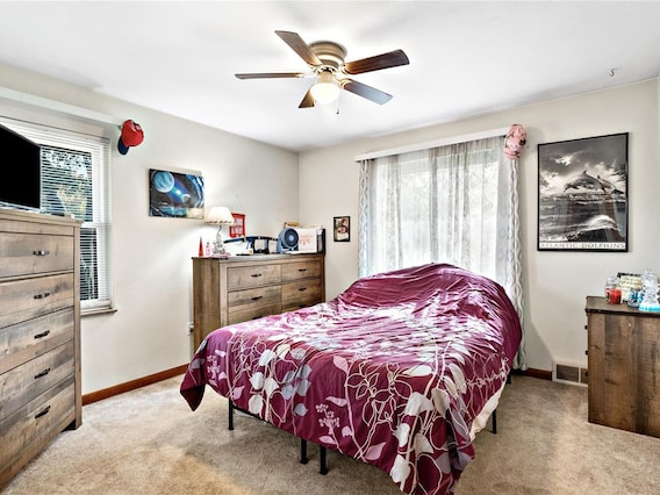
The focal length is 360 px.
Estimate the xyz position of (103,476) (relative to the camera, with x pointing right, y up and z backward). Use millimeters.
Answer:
(-1246, -1269, -2058)

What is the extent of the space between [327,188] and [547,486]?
386cm

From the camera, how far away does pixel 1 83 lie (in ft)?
8.78

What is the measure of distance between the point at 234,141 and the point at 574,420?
4200 mm

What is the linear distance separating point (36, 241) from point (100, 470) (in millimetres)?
1386

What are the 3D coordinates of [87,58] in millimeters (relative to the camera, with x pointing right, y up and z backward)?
(-1683, 1316, -2596)

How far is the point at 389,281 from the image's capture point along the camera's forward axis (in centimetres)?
370

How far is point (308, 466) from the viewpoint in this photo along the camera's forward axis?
2068 mm

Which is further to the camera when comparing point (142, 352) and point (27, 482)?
point (142, 352)

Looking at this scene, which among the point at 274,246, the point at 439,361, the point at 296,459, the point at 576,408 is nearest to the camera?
the point at 439,361

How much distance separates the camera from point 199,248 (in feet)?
12.7

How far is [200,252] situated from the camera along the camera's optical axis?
3827mm

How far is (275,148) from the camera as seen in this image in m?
4.85

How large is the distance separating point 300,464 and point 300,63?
8.66 feet

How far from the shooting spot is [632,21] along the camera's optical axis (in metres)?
2.06

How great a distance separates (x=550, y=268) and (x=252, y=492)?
2.99 metres

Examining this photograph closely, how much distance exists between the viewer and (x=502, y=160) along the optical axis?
348 cm

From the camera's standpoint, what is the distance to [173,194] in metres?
3.68

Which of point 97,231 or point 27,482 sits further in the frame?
point 97,231

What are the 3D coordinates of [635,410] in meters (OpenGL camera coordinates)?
(2.00, -1.07, -2.29)

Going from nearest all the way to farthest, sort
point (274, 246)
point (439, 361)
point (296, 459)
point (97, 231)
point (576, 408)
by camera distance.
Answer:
point (439, 361) < point (296, 459) < point (576, 408) < point (97, 231) < point (274, 246)

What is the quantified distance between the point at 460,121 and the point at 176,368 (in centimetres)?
389

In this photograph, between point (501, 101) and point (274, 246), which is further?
point (274, 246)
